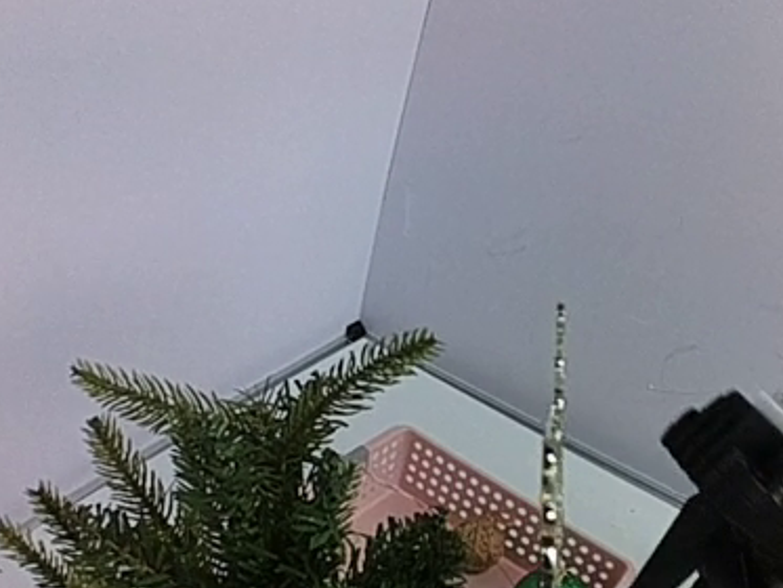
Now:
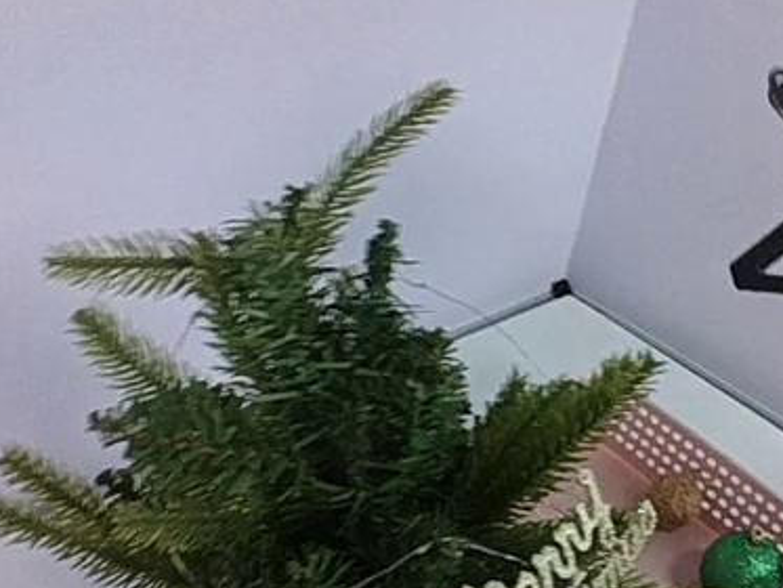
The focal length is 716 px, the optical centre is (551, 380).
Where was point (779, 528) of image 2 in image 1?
[582, 560]
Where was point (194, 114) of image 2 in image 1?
out of view
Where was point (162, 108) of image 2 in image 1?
out of view
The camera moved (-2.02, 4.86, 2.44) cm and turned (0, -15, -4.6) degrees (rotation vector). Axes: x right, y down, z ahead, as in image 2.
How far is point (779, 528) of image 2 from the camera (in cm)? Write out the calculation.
Same point in image 1: (582, 560)
Lens distortion: too large to triangulate
Depth ≈ 64.6 cm
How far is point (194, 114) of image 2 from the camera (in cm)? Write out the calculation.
Same point in image 1: out of view, so can't triangulate
Depth ≈ 49.7 cm
